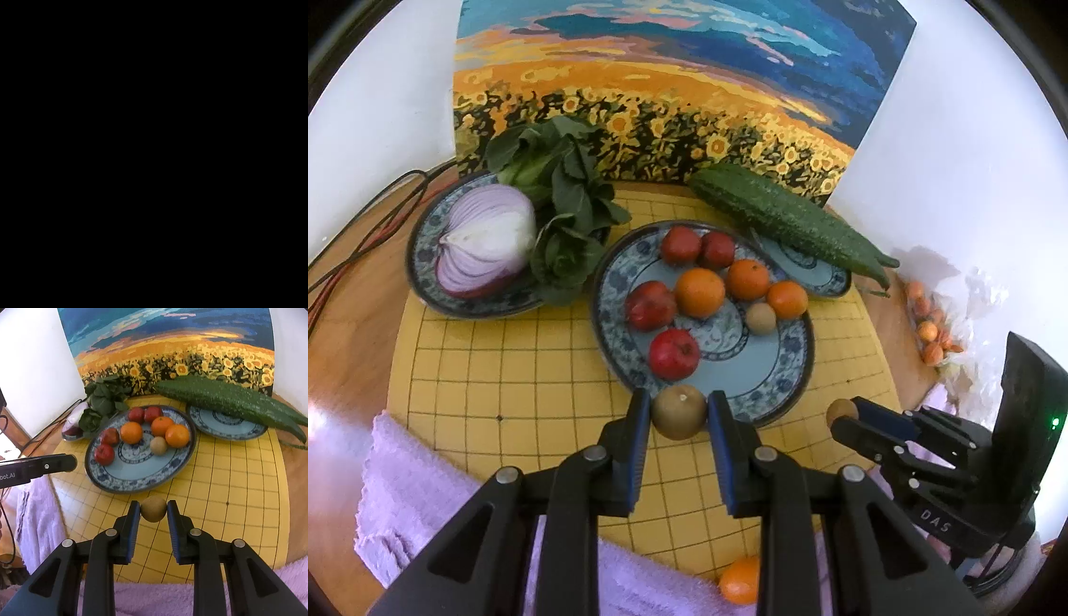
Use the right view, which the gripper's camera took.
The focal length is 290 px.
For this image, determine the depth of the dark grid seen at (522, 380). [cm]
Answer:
16.0 centimeters.
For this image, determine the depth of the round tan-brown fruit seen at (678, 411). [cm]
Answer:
11.0 centimeters.
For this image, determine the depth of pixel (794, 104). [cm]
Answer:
24.1 centimeters.
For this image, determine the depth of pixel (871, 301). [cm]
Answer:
32.3 centimeters.
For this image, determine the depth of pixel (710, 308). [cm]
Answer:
19.8 centimeters.
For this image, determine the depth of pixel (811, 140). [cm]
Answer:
28.7 centimeters.
